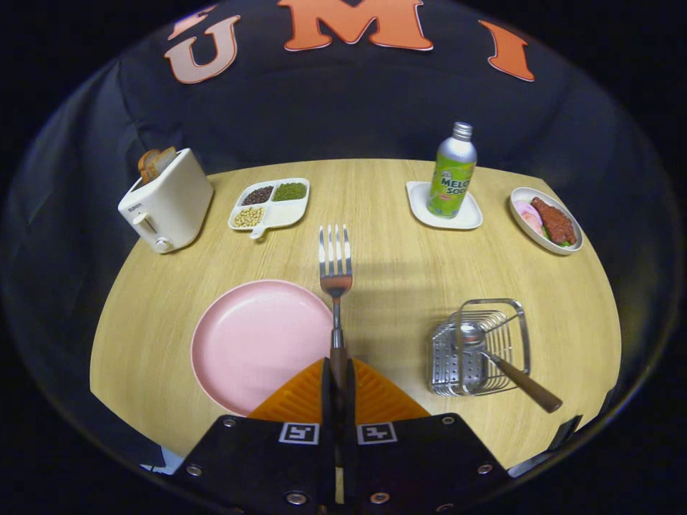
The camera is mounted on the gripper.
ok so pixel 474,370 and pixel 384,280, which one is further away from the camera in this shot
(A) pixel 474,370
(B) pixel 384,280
B
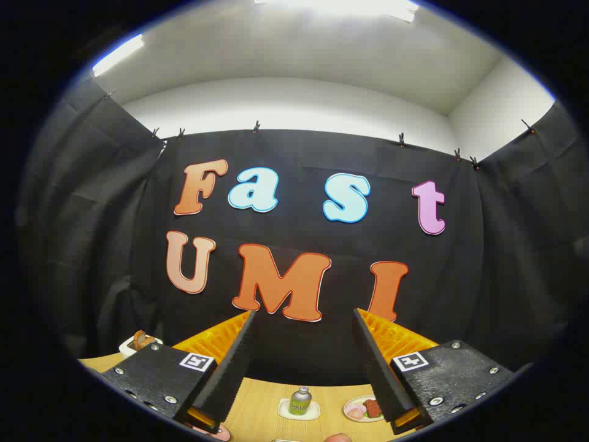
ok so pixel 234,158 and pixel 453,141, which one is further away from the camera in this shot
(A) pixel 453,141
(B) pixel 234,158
A
